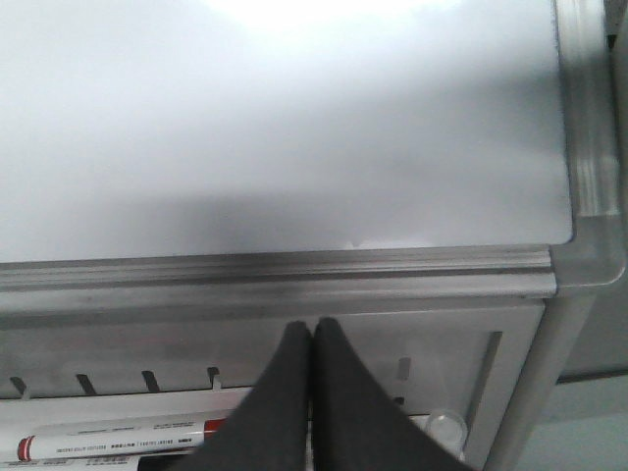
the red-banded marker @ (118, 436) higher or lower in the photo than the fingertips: lower
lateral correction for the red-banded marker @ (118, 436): left
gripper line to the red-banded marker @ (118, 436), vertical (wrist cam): down by 6.2 in
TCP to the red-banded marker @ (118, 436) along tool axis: 5.5 in
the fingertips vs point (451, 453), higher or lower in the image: higher
